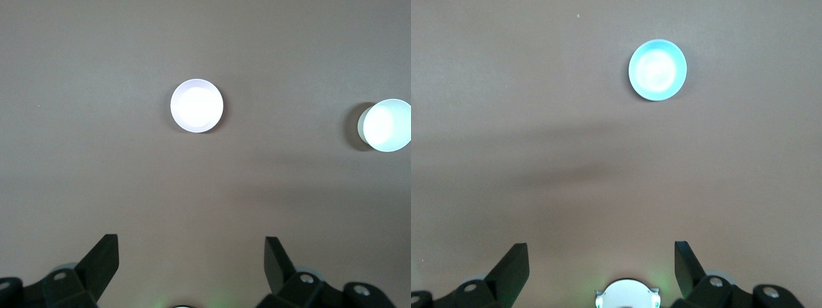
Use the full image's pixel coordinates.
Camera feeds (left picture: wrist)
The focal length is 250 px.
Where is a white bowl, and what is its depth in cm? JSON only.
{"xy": [386, 125], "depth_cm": 57.8}
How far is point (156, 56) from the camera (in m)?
0.59
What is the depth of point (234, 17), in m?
0.57
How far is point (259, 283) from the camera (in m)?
0.67
